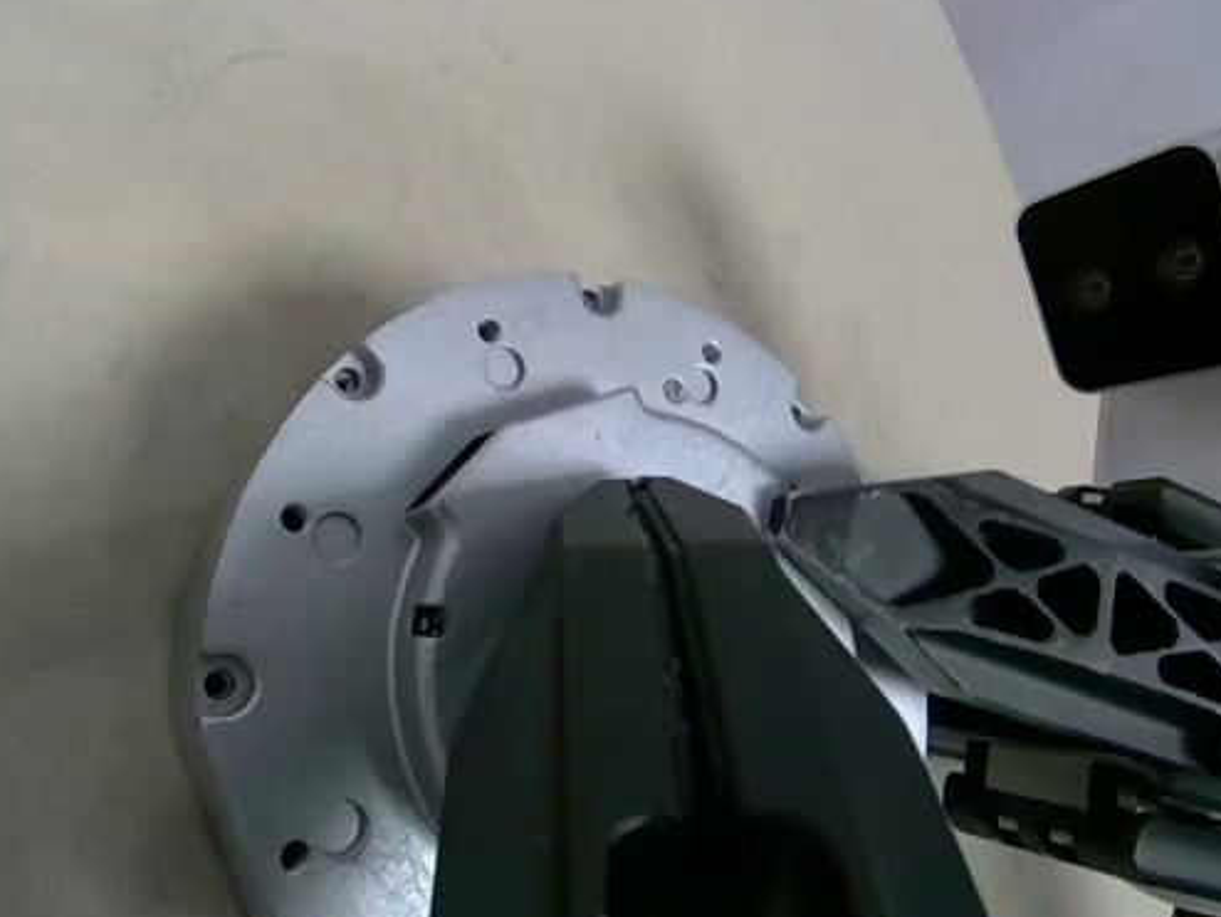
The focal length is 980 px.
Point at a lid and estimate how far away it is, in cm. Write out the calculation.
Location: (478, 409)
Opposite edges: (230, 863), (687, 305)
Apparent span = √((687 - 230)² + (863 - 305)²) = 721 px
Real span ≈ 8.9 cm
Distance from the camera = focal length × real span / apparent span = 980 × 8.9 / 721 = 12.1 cm
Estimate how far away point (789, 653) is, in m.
0.07
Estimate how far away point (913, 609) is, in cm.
11.1
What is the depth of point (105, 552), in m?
0.12
